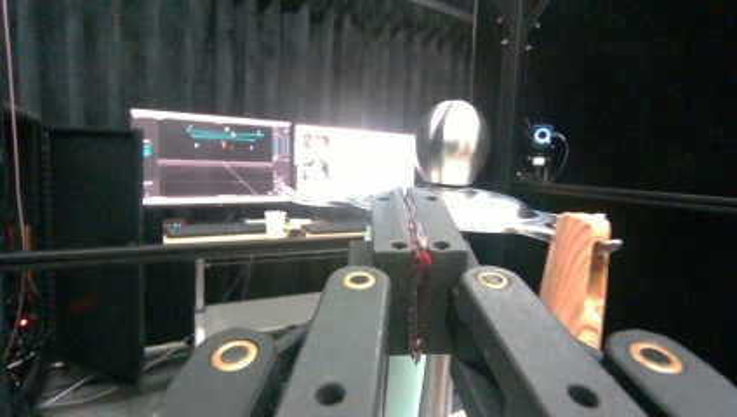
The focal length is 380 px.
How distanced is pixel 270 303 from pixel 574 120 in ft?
4.60

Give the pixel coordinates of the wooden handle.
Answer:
(576, 273)

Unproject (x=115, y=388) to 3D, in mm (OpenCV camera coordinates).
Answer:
(-1085, 769, 1604)

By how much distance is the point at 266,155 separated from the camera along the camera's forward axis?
5.125ft

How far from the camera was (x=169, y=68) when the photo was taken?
1727mm

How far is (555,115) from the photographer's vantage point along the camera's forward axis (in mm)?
1373

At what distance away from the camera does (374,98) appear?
86.77 inches

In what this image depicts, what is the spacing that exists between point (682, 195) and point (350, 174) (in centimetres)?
119.7

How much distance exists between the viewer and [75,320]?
1558mm

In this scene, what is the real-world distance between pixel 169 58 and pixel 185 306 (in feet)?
3.94

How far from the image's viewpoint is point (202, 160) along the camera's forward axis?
1.45 m

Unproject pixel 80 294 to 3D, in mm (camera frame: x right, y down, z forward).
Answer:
(-1174, 349, 1526)

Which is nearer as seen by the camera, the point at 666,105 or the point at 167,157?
the point at 666,105

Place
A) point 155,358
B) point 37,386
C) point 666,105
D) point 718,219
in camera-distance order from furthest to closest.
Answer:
point 155,358
point 37,386
point 666,105
point 718,219

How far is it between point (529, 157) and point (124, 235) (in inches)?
61.71

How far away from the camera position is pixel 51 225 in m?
1.57

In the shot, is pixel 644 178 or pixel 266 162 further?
pixel 266 162

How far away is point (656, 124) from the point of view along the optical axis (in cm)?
109.7
